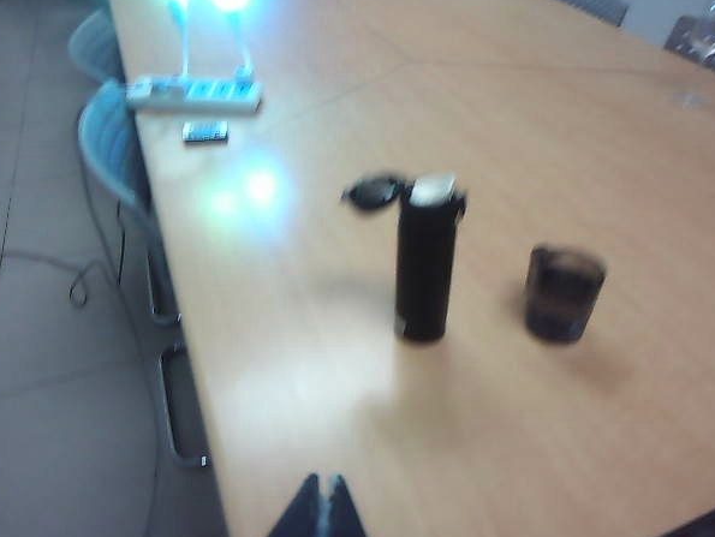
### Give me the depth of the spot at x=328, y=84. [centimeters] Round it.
Depth: 132 centimeters.

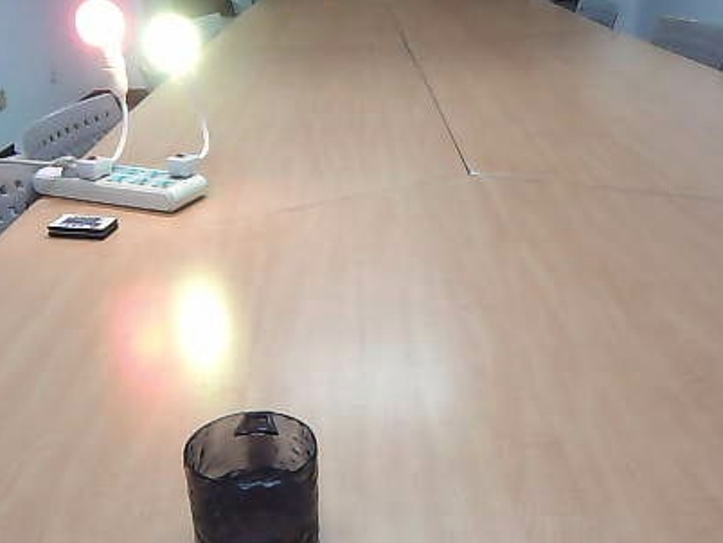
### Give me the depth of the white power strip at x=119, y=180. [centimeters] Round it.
Depth: 125 centimeters.

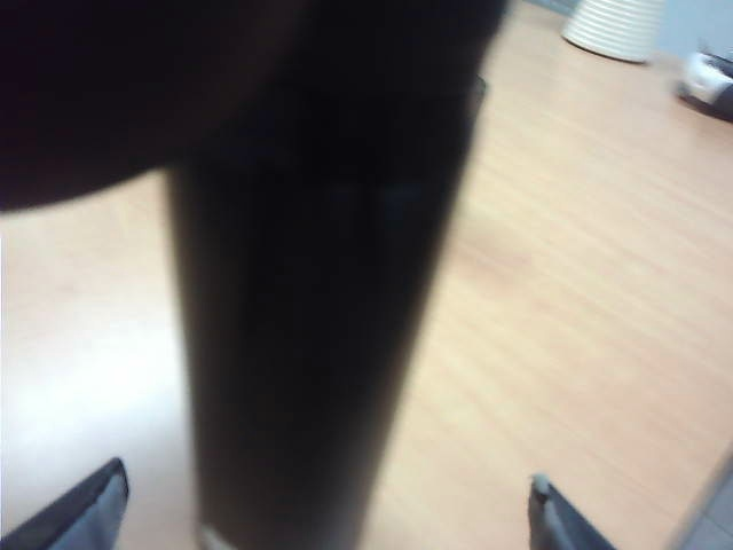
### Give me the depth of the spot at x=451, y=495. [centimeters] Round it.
Depth: 22 centimeters.

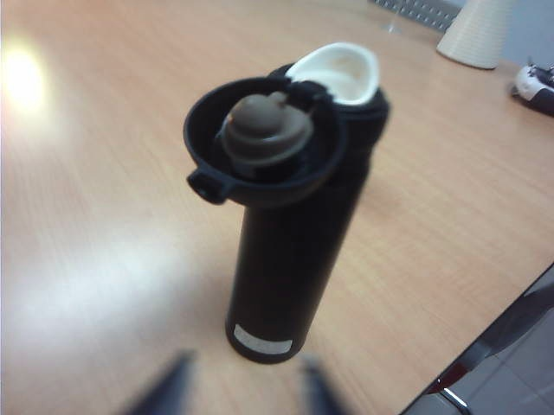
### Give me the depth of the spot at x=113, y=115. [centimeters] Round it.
Depth: 51 centimeters.

